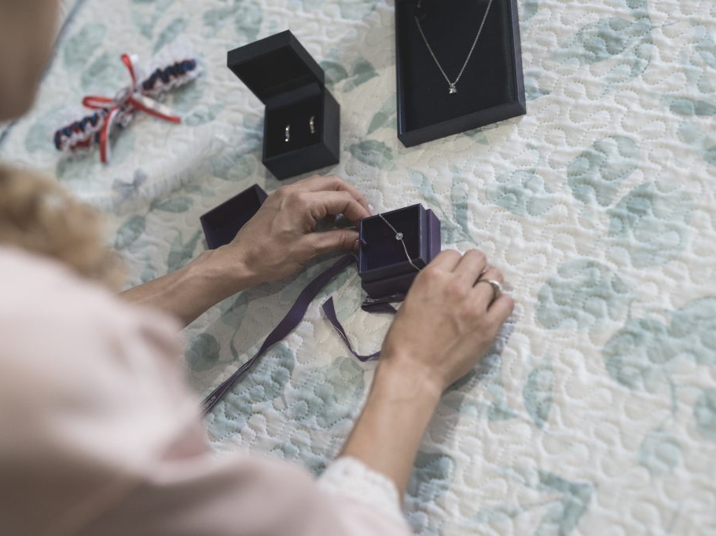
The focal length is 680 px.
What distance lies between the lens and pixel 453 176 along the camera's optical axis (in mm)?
870

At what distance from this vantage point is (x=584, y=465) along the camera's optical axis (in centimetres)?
67

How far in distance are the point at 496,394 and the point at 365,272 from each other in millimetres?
207

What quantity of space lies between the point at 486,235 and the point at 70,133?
0.73 m

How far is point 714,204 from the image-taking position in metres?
0.73

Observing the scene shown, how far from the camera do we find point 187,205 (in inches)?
40.6

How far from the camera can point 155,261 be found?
101 cm

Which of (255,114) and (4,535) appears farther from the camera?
(255,114)

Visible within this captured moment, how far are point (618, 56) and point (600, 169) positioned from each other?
159 mm

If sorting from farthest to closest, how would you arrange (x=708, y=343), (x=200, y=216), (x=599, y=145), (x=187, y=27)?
(x=187, y=27), (x=200, y=216), (x=599, y=145), (x=708, y=343)

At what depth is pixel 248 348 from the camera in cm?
90

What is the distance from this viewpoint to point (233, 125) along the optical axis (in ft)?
3.46

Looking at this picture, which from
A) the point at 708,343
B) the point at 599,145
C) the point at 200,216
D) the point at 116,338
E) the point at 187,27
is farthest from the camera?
the point at 187,27

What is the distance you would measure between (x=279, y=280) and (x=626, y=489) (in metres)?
0.50

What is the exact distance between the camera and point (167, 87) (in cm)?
112

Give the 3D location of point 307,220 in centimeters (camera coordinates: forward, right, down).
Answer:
(86, -6, -6)

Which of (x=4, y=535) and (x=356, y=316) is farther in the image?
(x=356, y=316)

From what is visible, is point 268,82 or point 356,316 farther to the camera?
point 268,82

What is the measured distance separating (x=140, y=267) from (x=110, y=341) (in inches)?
25.2

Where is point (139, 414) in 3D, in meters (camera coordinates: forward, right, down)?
(0.41, -0.13, 0.09)

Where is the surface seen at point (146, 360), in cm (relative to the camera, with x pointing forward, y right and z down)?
(43, -13, 6)

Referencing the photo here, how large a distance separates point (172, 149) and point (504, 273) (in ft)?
1.90

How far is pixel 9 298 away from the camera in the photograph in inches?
15.4
